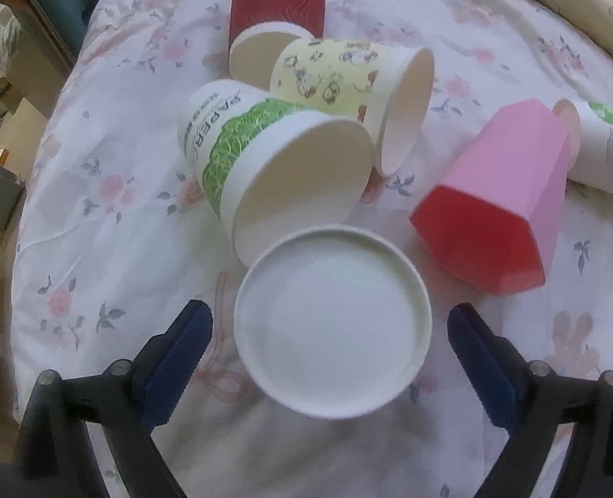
- the point at x=547, y=126 depth: 10.5 cm
- the point at x=295, y=212 depth: 12.1 cm
- the point at x=93, y=231 depth: 16.7 cm
